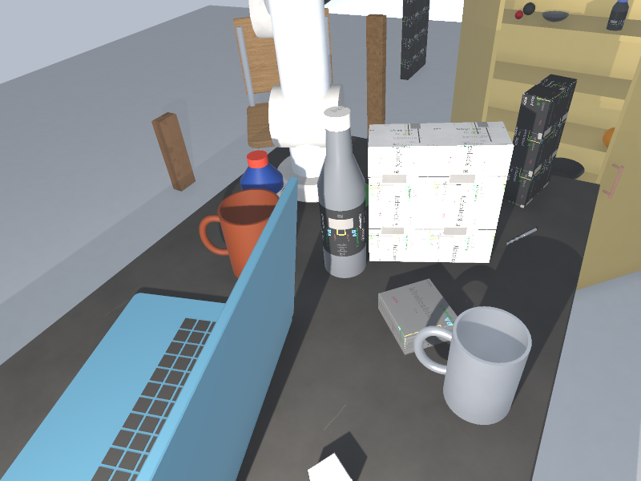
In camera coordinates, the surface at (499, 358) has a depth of 482 millimeters.
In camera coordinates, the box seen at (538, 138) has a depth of 655 millimeters.
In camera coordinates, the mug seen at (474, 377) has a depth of 420 millimeters.
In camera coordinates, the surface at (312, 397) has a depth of 501 millimeters.
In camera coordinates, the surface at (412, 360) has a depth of 527 millimeters.
